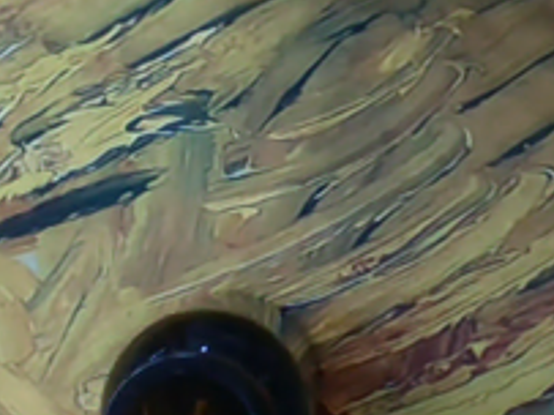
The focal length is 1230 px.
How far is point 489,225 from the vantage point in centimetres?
38.1

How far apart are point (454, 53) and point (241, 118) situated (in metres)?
0.069

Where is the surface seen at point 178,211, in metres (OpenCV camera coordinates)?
(-0.031, 0.001, 0.387)

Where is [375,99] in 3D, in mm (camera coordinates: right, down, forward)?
(31, -34, 383)

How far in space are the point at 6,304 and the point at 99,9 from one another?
98 millimetres

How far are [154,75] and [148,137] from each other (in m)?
0.020

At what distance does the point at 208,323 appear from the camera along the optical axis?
0.300 meters

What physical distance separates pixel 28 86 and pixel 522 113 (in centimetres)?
15.5

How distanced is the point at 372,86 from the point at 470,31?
0.114ft

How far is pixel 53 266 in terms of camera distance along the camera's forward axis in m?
0.389

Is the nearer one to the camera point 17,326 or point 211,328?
point 211,328

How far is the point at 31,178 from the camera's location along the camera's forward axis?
0.390m

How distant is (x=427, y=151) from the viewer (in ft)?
1.253

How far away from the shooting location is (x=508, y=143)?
380 millimetres

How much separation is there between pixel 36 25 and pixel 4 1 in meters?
0.013

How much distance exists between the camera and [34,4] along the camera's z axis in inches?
15.36

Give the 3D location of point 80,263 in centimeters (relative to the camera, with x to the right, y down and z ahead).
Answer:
(-6.2, 1.8, 38.8)

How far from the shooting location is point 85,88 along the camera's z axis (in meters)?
0.389

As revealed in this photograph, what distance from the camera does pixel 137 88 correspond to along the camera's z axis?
0.388m
